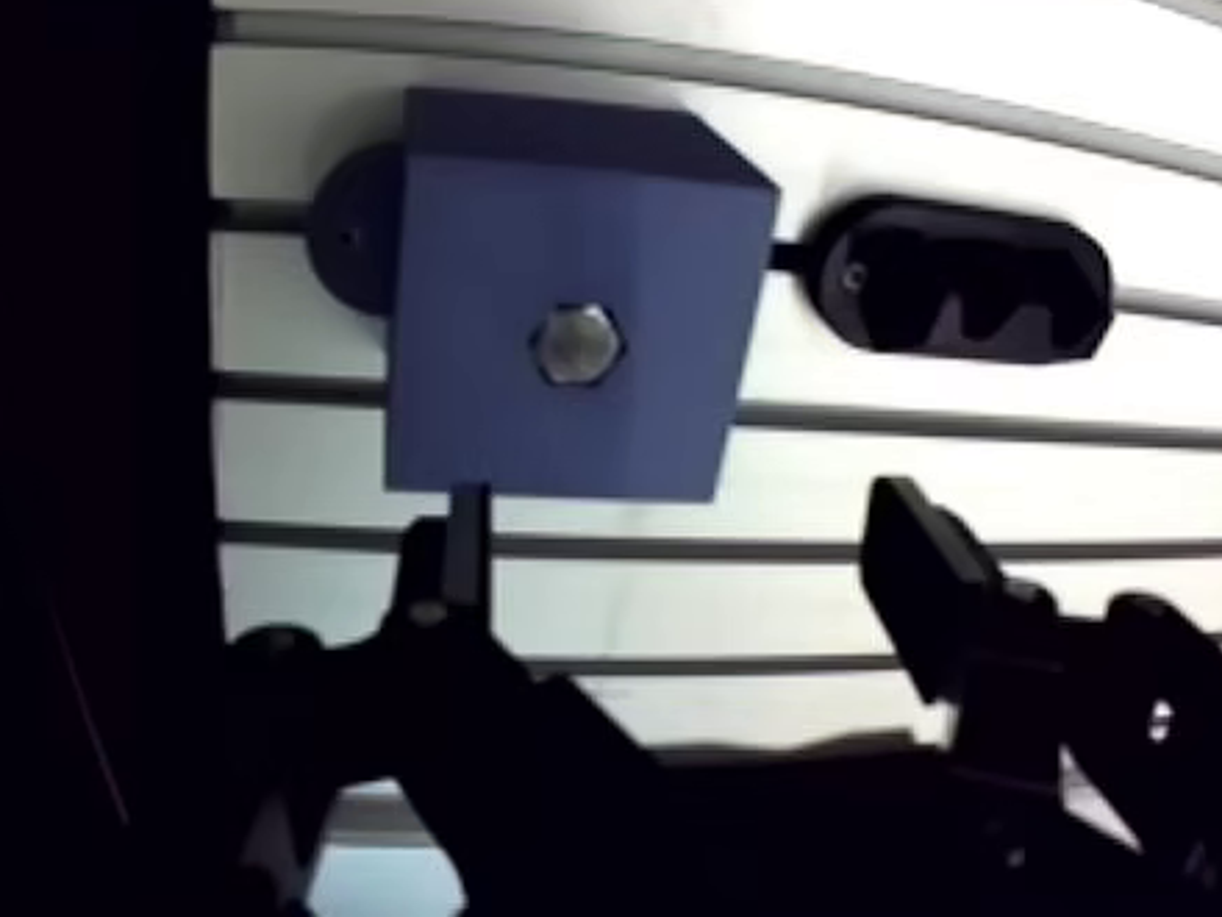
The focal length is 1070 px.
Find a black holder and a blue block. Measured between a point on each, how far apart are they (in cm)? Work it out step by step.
Black holder: at (962, 279), depth ≈ 26.1 cm
Blue block: at (676, 332), depth ≈ 21.8 cm
Gap in the image plane ≈ 8.8 cm
Depth gap = 26.1 - 21.8 = 4.3 cm
Straight-line distance = √(gap in the image plane² + depth gap²) = √(8.8² + 4.3²) = 9.8 cm
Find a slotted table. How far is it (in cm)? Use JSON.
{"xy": [1159, 471], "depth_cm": 33.9}
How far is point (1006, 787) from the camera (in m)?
0.087
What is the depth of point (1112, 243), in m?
0.293
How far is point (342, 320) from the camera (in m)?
0.287
